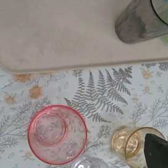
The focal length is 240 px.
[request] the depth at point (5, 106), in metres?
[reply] Maybe 0.398 metres.
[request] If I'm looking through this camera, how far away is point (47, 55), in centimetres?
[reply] 42.1 centimetres from the camera.
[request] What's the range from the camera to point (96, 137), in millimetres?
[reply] Estimated at 436 millimetres.
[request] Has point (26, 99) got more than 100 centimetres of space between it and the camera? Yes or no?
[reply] No
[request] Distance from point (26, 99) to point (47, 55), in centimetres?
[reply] About 8.3 centimetres apart.
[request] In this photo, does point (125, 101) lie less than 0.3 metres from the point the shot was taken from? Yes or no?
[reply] No
